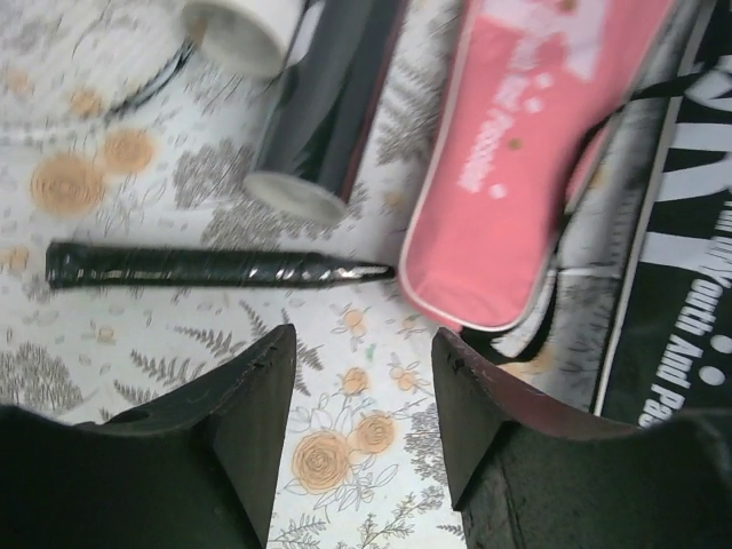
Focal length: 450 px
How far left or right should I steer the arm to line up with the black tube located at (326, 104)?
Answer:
2.4 cm left.
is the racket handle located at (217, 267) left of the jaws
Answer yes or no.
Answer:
Yes.
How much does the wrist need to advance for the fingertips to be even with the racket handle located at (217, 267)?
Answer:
10.2 cm.
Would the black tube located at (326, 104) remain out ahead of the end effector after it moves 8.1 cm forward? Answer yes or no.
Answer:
Yes.
